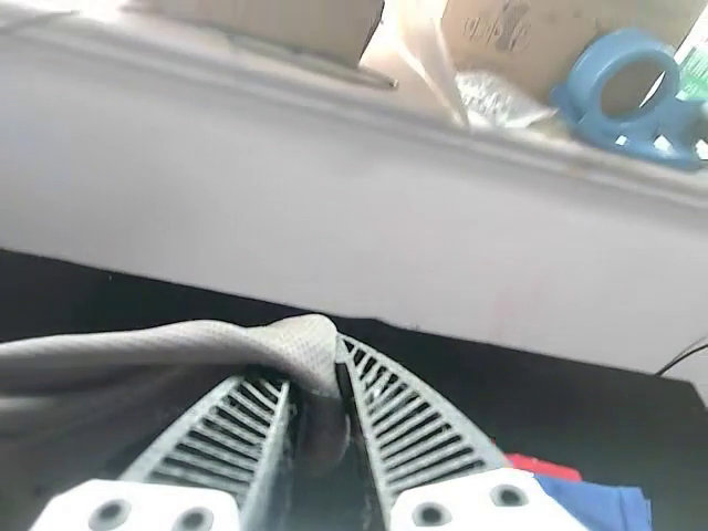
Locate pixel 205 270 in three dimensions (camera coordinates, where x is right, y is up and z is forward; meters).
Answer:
(-0.158, -0.013, 0.552)

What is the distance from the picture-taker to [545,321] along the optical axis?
547 millimetres

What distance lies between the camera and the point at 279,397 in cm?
10.5

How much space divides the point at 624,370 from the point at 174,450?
2.040ft

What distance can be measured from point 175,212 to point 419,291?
0.27 metres

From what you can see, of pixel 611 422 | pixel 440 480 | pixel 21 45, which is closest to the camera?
pixel 440 480

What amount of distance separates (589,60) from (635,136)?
0.09 m

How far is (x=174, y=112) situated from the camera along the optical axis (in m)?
0.45

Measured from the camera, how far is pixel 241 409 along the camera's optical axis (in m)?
0.10

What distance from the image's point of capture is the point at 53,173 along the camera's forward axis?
49.9cm

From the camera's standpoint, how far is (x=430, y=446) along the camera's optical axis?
8.9cm

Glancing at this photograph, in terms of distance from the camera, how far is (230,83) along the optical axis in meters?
0.43

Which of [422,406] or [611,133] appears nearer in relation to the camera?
[422,406]

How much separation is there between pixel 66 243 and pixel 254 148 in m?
0.25

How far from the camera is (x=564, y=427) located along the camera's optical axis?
509 mm

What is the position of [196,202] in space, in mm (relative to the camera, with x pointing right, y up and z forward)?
(-153, 56, 504)

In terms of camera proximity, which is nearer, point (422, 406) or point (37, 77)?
point (422, 406)
